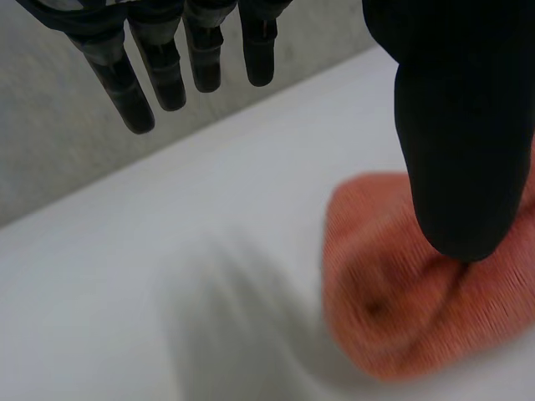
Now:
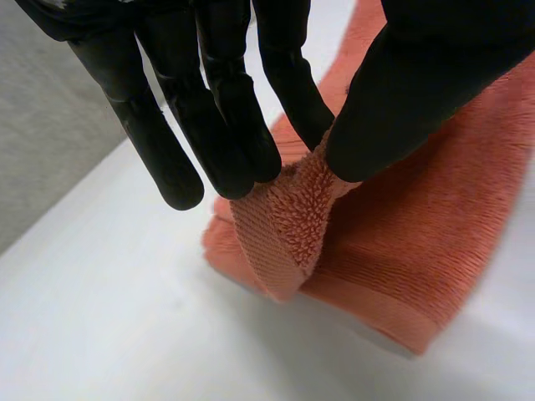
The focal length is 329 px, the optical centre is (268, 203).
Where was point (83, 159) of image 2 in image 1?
[187, 122]
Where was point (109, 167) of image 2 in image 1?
[209, 137]
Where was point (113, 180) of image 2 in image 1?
[213, 150]
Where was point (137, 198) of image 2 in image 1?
[239, 172]
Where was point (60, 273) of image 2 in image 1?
[154, 215]
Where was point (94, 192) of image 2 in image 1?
[192, 154]
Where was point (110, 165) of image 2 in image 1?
[211, 136]
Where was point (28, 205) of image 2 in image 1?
[130, 148]
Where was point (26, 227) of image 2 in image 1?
[121, 165]
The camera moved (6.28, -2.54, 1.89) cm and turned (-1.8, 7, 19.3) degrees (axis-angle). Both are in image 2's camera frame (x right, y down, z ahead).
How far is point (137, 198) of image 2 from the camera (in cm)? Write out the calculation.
In image 1: (239, 172)
Lens distortion: small
With the camera's turn undone = (239, 172) rotated by (1.8, -7, -19.3) degrees = (188, 179)
Disparity in x = 188 − 137 = 51 px
Pixels from centre = 188 − 268 = -80 px
Depth = (focal length × move right − pixels from centre × move ahead) / disparity = (329 × 6.28 − (-80) × 1.89) / 51 = (2066.12 − (-151.2)) / 51 = 2217.32 / 51 = 43.5 cm
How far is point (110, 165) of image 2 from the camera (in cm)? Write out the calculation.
In image 1: (211, 136)
Lens distortion: small
With the camera's turn undone = (211, 136) rotated by (1.8, -7, -19.3) degrees = (147, 153)
Disparity in x = 147 − 110 = 37 px
Pixels from centre = 147 − 268 = -121 px
Depth = (focal length × move right − pixels from centre × move ahead) / disparity = (329 × 6.28 − (-121) × 1.89) / 37 = (2066.12 − (-228.69)) / 37 = 2294.81 / 37 = 62.0 cm
